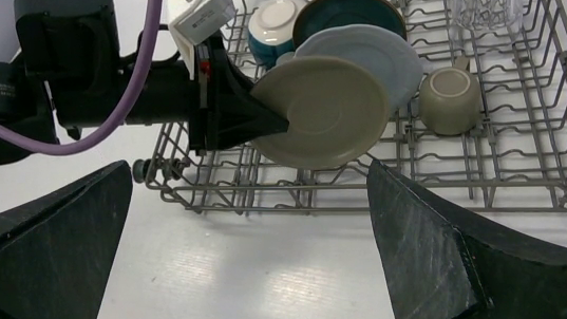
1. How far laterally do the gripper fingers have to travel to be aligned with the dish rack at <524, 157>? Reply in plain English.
Around 280 mm to the right.
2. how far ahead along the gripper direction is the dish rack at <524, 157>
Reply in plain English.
Around 169 mm to go.
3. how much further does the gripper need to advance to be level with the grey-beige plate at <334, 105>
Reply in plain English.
198 mm forward.
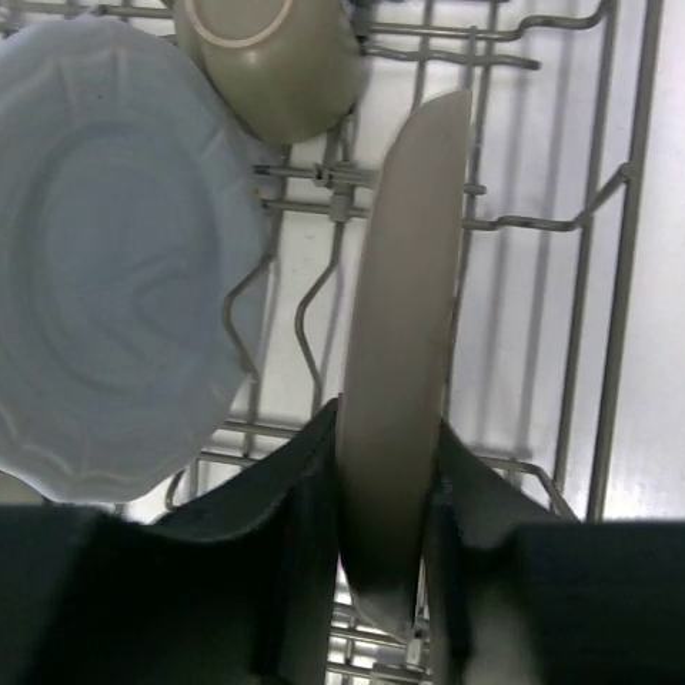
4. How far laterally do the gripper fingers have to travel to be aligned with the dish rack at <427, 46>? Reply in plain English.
Around 14 mm to the right.
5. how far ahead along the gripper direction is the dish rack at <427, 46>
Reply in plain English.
Around 178 mm to go.
